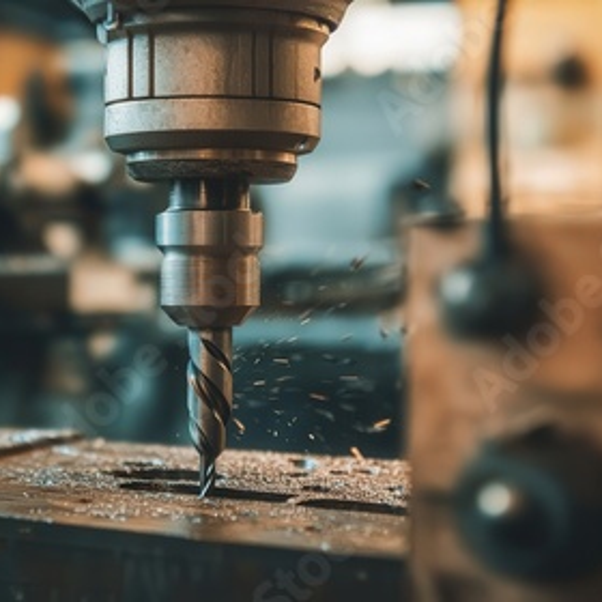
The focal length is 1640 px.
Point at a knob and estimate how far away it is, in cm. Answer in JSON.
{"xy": [542, 506], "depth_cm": 56.3}
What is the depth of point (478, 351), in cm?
58.4
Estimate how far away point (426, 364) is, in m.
0.593
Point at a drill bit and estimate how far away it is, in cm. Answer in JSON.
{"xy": [209, 396], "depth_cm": 73.6}
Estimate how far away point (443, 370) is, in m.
0.591
